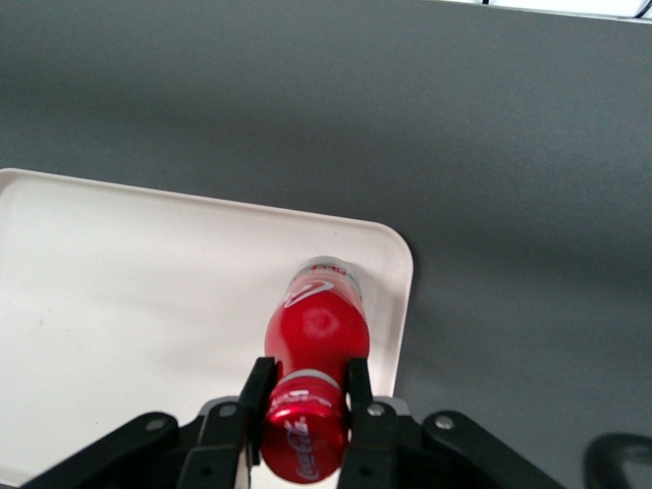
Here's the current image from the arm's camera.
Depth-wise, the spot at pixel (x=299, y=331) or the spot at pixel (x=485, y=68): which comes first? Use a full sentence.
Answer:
From the camera's viewpoint, the closer of the spot at pixel (x=299, y=331) and the spot at pixel (x=485, y=68) is the spot at pixel (x=299, y=331).
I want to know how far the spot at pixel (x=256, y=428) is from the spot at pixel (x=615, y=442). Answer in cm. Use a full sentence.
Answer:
The distance separating the spot at pixel (x=256, y=428) and the spot at pixel (x=615, y=442) is roughly 31 cm.
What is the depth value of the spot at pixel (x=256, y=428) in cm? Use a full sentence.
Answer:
The camera is separated from the spot at pixel (x=256, y=428) by 12 cm.
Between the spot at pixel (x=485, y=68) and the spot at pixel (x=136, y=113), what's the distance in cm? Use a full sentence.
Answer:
distance from the spot at pixel (x=485, y=68) to the spot at pixel (x=136, y=113) is roughly 29 cm
